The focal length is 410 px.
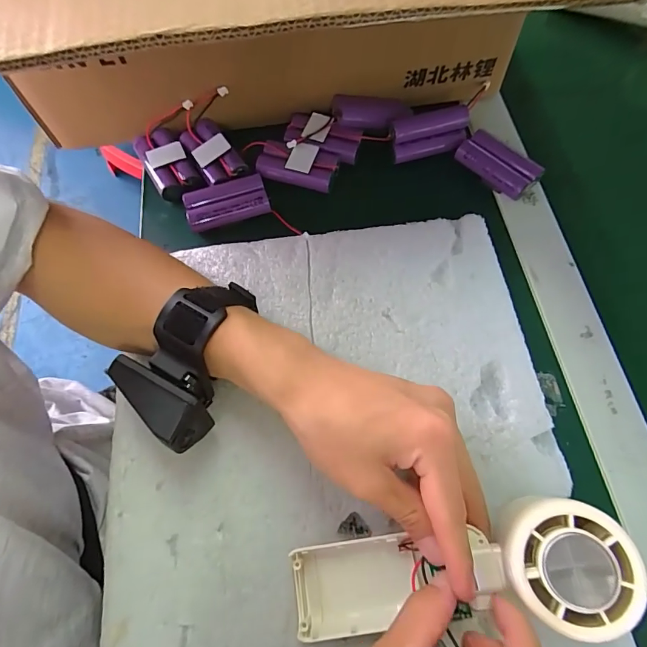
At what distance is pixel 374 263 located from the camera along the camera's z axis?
315mm

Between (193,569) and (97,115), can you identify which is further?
(97,115)

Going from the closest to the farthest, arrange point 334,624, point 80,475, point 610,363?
point 334,624, point 610,363, point 80,475

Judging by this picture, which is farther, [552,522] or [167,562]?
[167,562]

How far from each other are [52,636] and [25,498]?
76 millimetres

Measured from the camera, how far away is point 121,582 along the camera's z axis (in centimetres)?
23.2

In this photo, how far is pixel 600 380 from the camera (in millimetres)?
285

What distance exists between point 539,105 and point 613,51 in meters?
0.091

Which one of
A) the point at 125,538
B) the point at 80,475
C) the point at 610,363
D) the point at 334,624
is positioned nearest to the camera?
the point at 334,624

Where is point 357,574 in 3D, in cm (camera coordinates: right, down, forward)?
(1.9, 13.9, 22.8)

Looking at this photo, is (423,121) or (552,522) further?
(423,121)

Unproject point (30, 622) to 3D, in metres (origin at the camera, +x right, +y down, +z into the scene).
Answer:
(-0.158, 0.161, 0.222)

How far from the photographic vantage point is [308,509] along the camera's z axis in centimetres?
25.0

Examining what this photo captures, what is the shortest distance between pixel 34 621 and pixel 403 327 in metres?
0.275

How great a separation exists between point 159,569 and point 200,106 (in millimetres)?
345

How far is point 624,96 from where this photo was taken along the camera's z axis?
48.6 cm

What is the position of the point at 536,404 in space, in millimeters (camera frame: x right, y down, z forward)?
(139, 53, 268)

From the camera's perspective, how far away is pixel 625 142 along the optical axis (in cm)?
52.0

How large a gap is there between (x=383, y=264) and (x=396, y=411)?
0.144 m

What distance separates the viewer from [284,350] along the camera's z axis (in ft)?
0.742

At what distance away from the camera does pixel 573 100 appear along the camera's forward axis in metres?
0.515

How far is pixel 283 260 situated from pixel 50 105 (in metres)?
0.234

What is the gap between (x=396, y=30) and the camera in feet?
1.007
